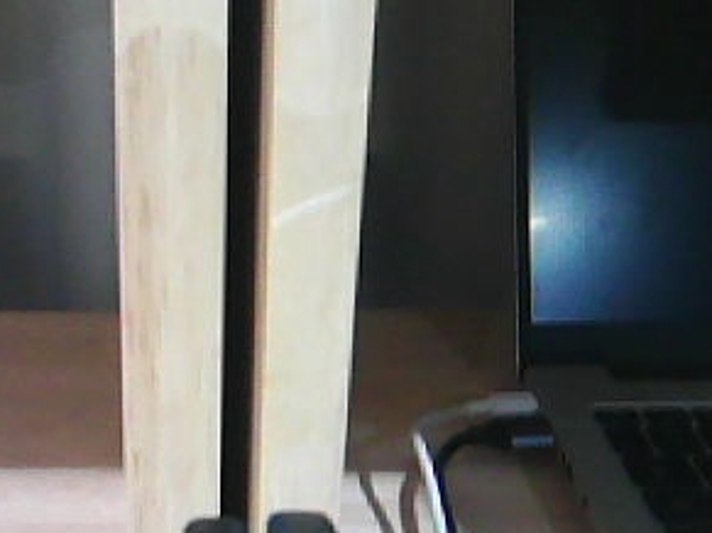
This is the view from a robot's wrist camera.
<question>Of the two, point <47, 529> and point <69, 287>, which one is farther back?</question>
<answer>point <69, 287></answer>
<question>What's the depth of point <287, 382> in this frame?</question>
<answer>about 197 mm</answer>
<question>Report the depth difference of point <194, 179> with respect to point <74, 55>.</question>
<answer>about -362 mm</answer>
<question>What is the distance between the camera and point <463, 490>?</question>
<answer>about 420 mm</answer>
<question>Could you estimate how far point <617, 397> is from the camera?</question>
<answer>about 464 mm</answer>
